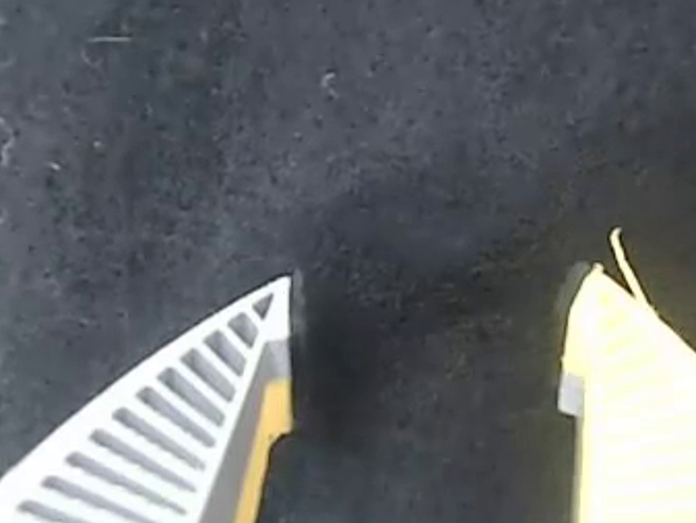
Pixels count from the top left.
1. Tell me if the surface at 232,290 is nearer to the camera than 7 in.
Yep
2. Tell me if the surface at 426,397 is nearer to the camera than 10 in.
Yep
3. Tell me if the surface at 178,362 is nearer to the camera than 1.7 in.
Nope
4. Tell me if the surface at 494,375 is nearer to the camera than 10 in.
Yep
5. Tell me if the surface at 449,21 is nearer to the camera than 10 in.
Yep
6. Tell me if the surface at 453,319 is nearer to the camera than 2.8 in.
Nope
